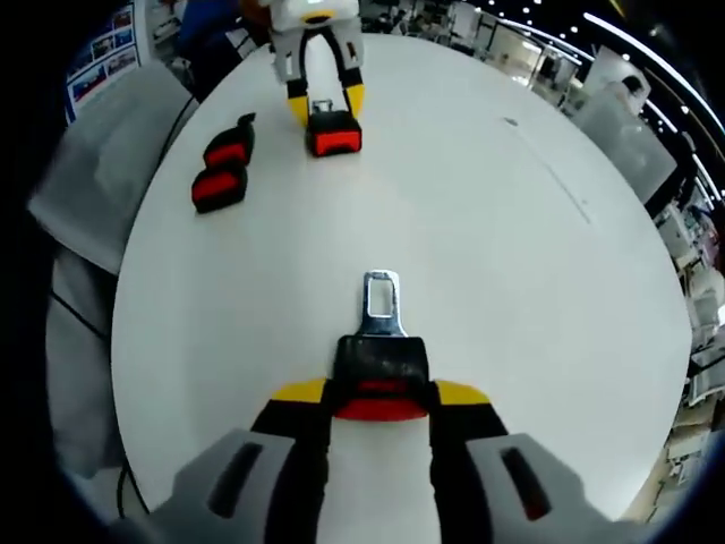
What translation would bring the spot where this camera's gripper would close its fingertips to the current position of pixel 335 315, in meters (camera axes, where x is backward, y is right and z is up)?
(-0.025, -0.026, 0.037)

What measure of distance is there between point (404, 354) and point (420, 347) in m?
0.010

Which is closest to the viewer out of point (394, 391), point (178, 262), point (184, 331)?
point (394, 391)

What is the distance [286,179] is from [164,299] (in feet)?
0.507

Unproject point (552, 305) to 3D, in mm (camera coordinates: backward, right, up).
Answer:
(-165, 160, -26)

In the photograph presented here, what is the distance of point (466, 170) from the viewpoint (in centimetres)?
23.1

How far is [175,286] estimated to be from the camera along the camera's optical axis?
148 mm

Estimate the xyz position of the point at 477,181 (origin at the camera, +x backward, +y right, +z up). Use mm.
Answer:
(-224, 115, 101)

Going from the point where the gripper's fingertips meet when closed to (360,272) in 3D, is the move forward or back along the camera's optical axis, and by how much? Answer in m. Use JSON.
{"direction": "forward", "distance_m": 0.040}

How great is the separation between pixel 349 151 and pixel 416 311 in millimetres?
173

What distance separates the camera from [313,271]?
6.43 inches

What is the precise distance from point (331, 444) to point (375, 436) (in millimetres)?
27

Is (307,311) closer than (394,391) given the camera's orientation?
No

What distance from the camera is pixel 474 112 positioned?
0.326 m

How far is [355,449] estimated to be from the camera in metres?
0.114

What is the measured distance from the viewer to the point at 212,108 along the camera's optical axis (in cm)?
30.3

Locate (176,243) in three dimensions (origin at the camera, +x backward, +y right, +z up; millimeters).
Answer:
(-165, -178, 31)

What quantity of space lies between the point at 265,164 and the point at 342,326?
18.6 cm

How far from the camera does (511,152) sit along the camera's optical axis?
272 mm

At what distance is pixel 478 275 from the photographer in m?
0.172

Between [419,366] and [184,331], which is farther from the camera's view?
[184,331]

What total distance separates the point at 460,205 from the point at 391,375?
16.6 centimetres

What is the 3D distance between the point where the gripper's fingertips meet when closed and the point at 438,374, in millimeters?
41

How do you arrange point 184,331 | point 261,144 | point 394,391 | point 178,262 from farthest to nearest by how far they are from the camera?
point 261,144, point 178,262, point 184,331, point 394,391

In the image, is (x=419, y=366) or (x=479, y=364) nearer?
(x=419, y=366)

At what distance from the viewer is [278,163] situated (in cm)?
21.5

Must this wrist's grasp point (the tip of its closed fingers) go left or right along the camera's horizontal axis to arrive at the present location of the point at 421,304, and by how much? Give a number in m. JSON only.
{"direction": "right", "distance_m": 0.031}
